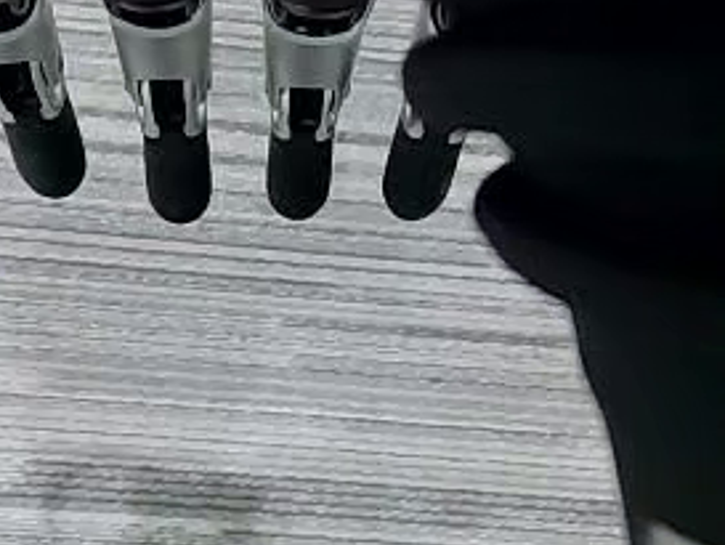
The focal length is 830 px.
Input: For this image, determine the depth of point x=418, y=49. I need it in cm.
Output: Its depth is about 7.6 cm.
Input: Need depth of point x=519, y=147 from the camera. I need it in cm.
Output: 7.1 cm, roughly.
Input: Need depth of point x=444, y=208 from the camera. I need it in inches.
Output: About 26.7 in from the camera.
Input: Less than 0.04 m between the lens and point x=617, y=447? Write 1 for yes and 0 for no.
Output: 0
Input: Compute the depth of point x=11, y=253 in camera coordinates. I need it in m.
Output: 0.577 m.
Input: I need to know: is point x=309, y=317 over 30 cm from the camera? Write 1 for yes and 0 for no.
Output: 1
